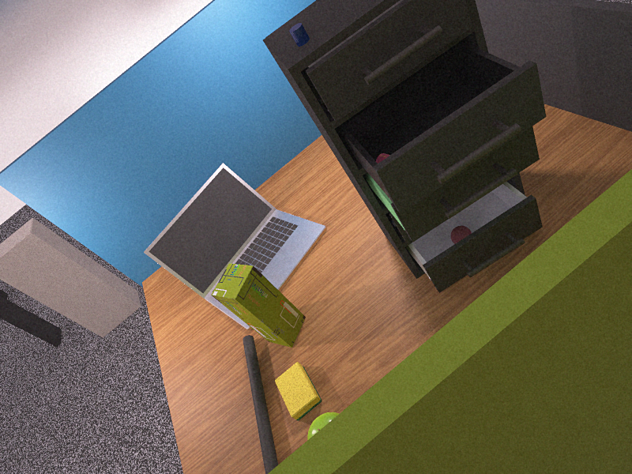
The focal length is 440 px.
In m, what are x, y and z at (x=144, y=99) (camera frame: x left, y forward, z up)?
(0.439, 1.125, 0.350)

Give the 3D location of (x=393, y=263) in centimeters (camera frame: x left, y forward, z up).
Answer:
(-16.6, 93.9, -5.6)

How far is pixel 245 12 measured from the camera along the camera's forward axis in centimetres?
112.5

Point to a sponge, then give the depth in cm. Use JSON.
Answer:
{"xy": [298, 391], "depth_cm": 83.1}

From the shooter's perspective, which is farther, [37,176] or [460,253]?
[37,176]

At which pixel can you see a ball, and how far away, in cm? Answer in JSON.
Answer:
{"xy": [459, 233], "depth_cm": 83.6}

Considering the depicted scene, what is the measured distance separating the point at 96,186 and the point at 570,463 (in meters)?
1.187

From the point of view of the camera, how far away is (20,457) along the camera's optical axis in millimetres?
2201

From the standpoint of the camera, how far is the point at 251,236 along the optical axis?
1.219m

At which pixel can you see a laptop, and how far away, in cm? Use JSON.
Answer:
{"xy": [232, 238], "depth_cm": 120.0}

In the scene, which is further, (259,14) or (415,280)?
(259,14)

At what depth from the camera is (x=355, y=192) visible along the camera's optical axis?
1144 millimetres

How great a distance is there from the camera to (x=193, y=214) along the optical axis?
3.842 ft

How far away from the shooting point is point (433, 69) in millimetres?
649

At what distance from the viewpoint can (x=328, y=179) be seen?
123.5 cm

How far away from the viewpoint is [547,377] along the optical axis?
0.247 metres

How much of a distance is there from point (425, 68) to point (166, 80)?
2.427 feet

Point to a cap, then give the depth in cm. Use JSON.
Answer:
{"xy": [299, 35], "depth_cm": 57.7}

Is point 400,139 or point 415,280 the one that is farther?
point 415,280

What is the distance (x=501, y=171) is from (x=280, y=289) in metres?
0.596

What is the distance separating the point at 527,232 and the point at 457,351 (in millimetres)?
680
